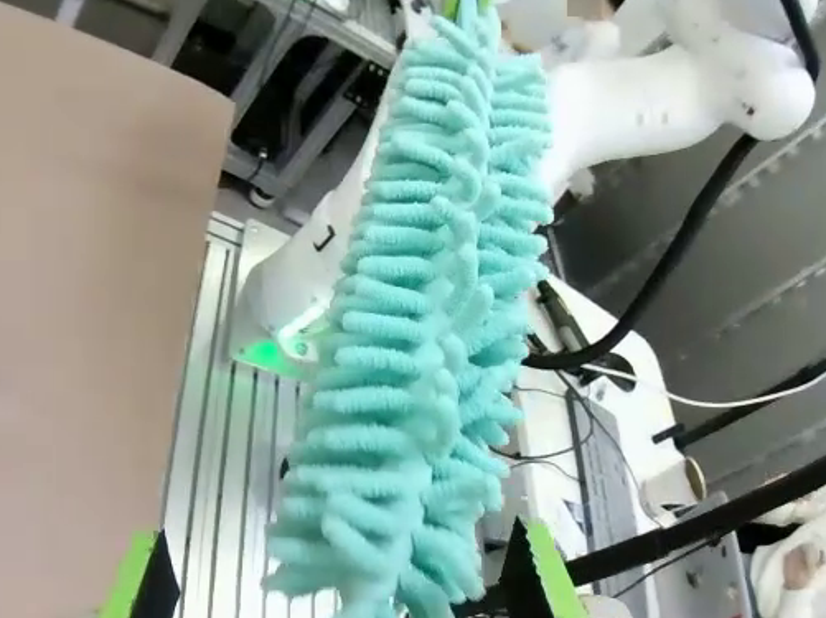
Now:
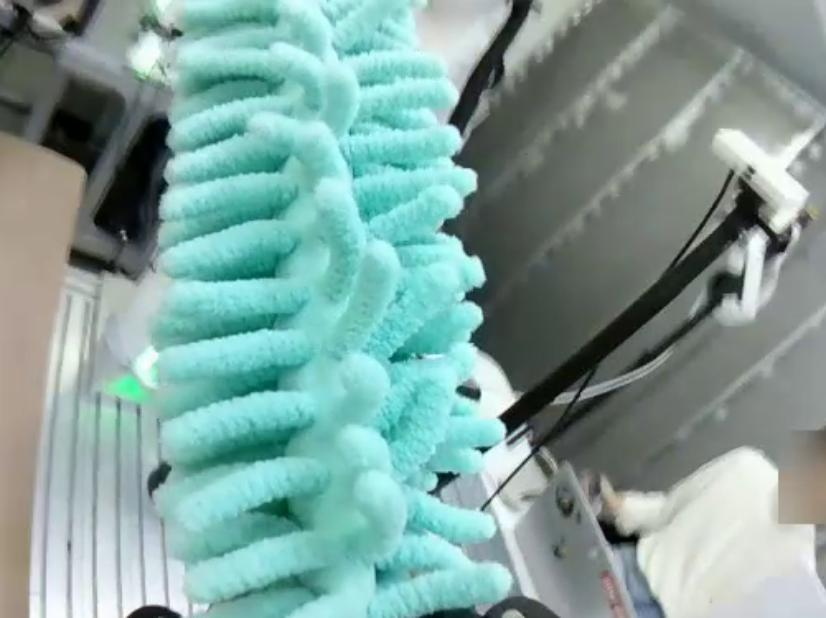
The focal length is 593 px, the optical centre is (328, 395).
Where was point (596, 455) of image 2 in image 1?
[721, 444]
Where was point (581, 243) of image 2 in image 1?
[737, 216]
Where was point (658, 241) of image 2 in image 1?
[816, 231]
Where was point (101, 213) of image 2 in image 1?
[240, 129]
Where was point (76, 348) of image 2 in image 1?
[212, 306]
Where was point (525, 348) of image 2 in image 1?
[666, 318]
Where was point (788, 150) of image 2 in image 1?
out of view
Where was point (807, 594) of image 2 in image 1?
out of view
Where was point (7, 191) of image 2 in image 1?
[140, 122]
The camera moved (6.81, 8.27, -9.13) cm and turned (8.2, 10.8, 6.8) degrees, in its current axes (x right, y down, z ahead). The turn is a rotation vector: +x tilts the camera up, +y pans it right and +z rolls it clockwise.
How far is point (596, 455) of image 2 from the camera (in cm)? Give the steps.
Same point in image 1: (721, 444)
Lens distortion: too large to triangulate
Depth ~ 232.4 cm
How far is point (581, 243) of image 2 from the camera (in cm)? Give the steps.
Same point in image 1: (737, 216)
Lens distortion: too large to triangulate
Depth ~ 247.3 cm
